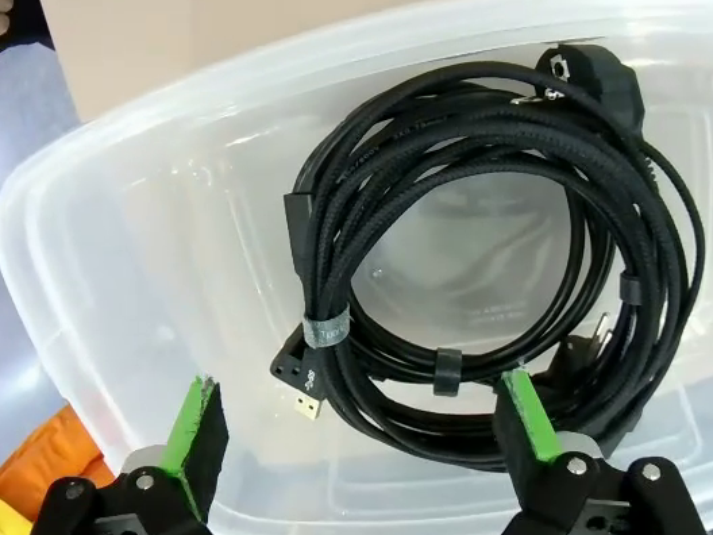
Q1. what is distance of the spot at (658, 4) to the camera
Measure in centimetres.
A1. Approximately 9.6 cm.

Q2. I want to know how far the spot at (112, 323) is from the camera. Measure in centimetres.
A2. Depth: 18.6 cm.

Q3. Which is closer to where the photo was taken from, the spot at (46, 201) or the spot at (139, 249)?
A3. The spot at (46, 201) is closer.

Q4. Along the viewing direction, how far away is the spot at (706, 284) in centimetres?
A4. The depth is 22.7 cm.

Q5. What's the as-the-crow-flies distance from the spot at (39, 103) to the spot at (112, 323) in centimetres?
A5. Close to 135.5 cm.

